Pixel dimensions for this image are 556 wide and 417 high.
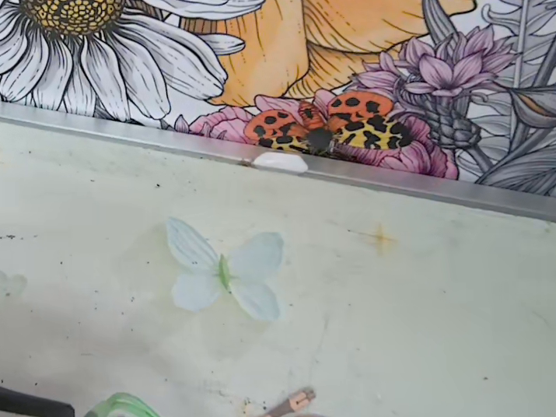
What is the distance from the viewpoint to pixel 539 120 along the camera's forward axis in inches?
21.82

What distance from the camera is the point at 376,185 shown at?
57.6cm

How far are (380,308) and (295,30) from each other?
22.7cm

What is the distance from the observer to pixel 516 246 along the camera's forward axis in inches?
22.10

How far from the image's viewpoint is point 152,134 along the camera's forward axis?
0.540 m

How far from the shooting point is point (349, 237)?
522mm

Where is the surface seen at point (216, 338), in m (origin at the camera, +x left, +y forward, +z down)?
(0.052, 0.437, 0.096)

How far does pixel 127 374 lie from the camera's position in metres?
0.401

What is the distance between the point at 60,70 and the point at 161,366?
29.2 cm

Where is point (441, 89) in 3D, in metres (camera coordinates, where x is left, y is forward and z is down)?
(-0.134, 0.525, -0.100)

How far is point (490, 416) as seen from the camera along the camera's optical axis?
468 mm

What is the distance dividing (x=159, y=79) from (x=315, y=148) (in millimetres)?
179

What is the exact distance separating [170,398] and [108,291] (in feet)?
0.305

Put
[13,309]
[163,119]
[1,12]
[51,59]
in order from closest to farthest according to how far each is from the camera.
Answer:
[13,309], [1,12], [51,59], [163,119]

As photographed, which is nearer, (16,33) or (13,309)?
(13,309)

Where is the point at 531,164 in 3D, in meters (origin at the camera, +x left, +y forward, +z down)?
(-0.225, 0.601, -0.044)

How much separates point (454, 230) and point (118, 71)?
13.42 inches

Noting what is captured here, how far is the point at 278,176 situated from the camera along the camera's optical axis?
53.9cm

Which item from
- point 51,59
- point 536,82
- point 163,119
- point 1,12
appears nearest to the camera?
point 1,12

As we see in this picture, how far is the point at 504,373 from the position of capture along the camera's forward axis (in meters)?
0.490

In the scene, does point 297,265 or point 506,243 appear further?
point 506,243

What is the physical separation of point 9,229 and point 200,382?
0.672 ft

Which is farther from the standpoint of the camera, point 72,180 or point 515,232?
point 515,232
